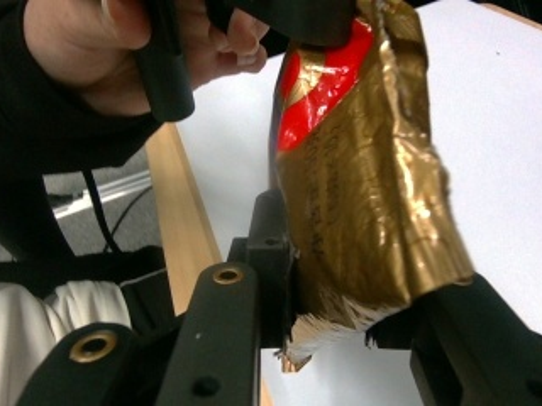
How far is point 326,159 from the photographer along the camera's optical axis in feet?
0.221

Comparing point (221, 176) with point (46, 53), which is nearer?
point (46, 53)

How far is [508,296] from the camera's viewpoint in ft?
0.853

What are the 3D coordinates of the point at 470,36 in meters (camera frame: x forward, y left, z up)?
(0.500, -0.278, 0.233)

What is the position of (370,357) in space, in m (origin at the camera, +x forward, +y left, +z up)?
(0.251, -0.069, -0.107)

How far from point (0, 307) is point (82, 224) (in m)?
1.101

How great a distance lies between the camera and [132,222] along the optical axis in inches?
50.79

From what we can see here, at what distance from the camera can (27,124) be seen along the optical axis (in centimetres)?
20.9

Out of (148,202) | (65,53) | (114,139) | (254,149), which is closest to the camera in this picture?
(65,53)

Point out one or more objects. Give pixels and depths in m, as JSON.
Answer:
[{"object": "gold foil", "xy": [366, 185], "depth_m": 0.058}]

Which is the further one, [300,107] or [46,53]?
[46,53]

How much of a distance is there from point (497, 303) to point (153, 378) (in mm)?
61

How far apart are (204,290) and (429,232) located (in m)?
0.041

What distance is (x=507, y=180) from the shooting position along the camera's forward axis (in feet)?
1.077

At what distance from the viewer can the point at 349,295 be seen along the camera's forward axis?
64 mm

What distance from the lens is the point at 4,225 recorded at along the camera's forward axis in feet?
1.347

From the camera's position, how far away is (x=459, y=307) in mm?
62

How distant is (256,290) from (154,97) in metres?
0.150
